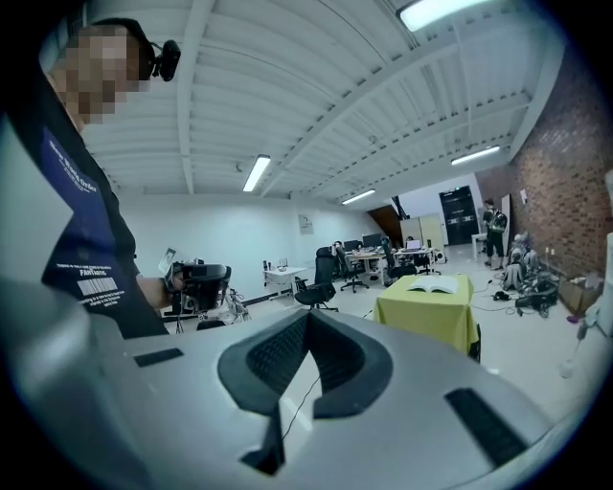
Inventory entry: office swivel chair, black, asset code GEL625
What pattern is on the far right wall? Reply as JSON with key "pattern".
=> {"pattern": "brick"}
Depth check: which is nearer the camera, point (307, 146) or point (309, 232)?
=> point (307, 146)
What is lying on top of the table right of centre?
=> An open book
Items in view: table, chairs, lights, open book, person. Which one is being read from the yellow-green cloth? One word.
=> None
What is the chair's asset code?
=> The chair's asset code is GEL625.
depth from camera for point (387, 128)
=> 1.91 m
How far does the camera sit from point (261, 148)?
=> 2.20 m
Which has more distance from the camera: the book at (432, 285) or point (313, 155)?
=> point (313, 155)
